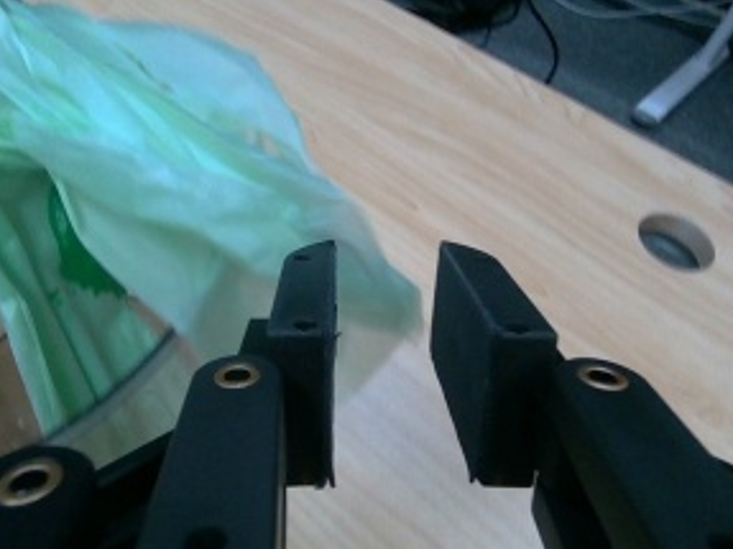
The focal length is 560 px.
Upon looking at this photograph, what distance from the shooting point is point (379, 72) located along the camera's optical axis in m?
0.46

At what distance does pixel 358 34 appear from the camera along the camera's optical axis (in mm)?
487

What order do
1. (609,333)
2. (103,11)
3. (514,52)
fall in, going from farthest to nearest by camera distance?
(514,52) > (103,11) > (609,333)

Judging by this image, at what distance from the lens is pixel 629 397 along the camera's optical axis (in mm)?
66

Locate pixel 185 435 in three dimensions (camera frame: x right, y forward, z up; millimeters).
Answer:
(-19, 58, -17)

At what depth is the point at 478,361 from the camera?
0.260 ft

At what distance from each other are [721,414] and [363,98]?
31.4cm

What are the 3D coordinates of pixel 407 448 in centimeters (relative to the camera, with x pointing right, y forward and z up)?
(2.0, 27.9, -8.6)

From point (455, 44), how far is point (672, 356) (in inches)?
12.40

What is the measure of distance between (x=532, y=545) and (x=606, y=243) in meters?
0.20

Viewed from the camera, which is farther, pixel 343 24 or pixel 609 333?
pixel 343 24

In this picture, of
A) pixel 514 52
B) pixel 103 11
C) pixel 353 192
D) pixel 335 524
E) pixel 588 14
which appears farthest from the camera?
pixel 588 14

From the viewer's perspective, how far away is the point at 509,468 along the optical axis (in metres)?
0.08

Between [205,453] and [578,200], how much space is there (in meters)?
0.38

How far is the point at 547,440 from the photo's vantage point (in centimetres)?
7.5

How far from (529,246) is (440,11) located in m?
1.41

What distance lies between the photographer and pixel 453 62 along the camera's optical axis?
47.7 cm

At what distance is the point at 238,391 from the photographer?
0.214 feet

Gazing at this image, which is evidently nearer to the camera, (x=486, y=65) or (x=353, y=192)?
(x=353, y=192)

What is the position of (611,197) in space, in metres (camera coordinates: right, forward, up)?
(0.172, 0.400, 0.054)

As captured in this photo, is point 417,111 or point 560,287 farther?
point 417,111

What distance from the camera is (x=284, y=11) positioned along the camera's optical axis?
0.50 metres

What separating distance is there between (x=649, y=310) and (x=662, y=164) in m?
0.14
